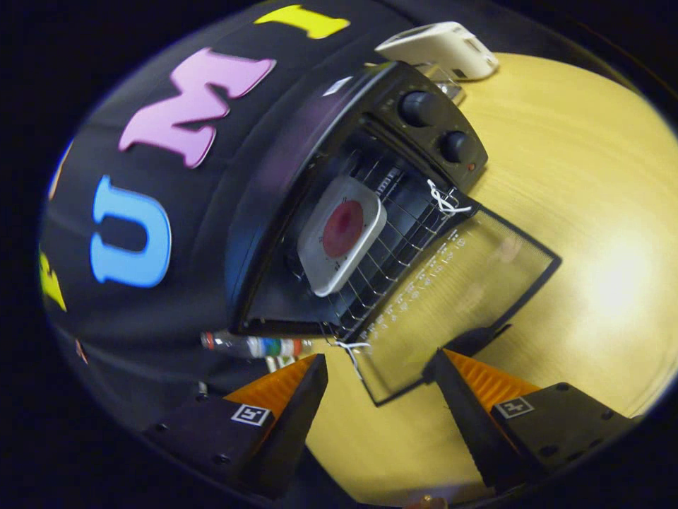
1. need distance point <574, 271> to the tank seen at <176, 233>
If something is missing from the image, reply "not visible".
not visible
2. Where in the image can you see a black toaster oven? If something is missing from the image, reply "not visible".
<317, 177>
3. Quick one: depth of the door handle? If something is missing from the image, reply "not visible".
7.5 inches
